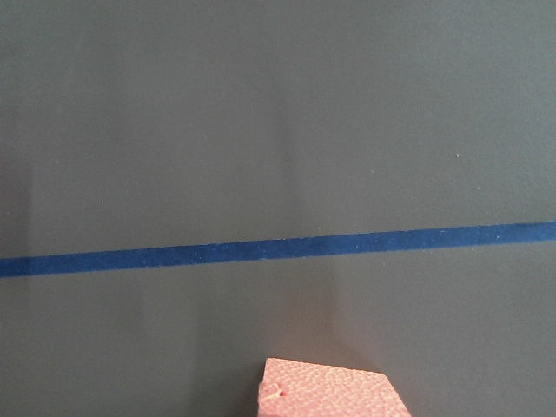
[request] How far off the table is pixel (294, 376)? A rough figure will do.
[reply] Approximately 2 centimetres
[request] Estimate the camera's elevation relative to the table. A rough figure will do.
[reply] Approximately 21 centimetres
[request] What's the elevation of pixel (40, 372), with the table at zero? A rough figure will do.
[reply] Approximately 0 centimetres
